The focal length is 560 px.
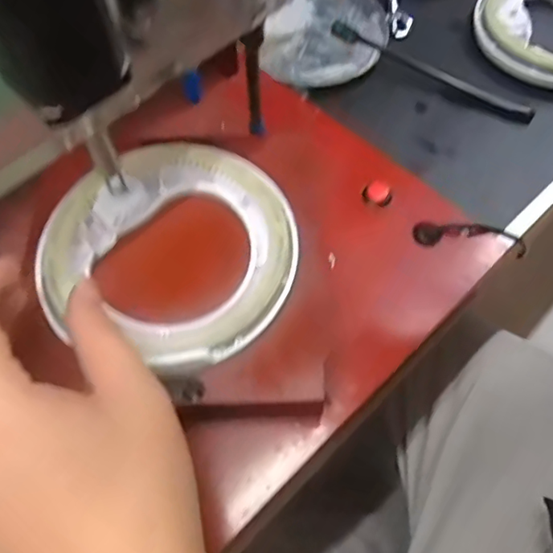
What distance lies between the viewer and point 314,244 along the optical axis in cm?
33.1

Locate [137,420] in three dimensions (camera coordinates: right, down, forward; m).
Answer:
(-0.051, 0.053, 0.206)

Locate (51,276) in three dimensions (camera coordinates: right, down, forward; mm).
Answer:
(-113, 0, 280)

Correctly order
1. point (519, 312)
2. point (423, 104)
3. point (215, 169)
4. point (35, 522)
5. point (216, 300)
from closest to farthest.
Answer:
point (35, 522) < point (216, 300) < point (215, 169) < point (423, 104) < point (519, 312)

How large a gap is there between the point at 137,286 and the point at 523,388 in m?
0.41

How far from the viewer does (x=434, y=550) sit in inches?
18.96

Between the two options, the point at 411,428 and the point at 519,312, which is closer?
the point at 411,428

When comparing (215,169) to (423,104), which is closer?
(215,169)

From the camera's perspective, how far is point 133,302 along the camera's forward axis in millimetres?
285

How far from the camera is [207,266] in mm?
293

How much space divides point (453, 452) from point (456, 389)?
6.4 cm

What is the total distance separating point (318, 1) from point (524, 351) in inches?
15.75

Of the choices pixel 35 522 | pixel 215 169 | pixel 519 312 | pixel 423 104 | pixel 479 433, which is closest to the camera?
pixel 35 522

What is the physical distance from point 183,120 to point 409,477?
388mm

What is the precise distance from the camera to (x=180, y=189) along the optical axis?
1.023 ft

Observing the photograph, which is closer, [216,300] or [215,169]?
[216,300]

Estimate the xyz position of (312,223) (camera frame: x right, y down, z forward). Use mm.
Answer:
(22, -32, 337)

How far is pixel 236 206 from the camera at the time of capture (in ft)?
1.00

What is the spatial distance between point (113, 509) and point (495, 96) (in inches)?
16.06

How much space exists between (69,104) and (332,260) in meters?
0.17

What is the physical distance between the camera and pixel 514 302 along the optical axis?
3.163 feet

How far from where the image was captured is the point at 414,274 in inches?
13.18

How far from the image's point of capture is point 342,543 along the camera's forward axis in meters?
0.64
